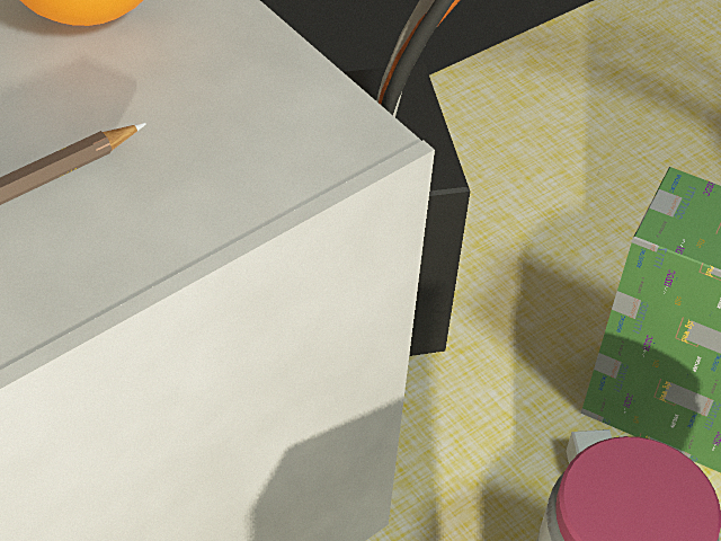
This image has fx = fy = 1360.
Question: I wonder if the box located at (703, 317) is further away from the camera than pixel (63, 516).
Answer: Yes.

Question: From this vantage point, how far off is pixel (647, 344)?
Answer: 31.2 in.

Question: Which one is more in the foreground, pixel (217, 43) or pixel (516, 50)?
Answer: Pixel (217, 43).

Question: depth of pixel (128, 2)
Answer: 23.3 in.

Question: Give me the direct distance from the box located at (703, 317) to pixel (516, 50).
Answer: 15.9 in.

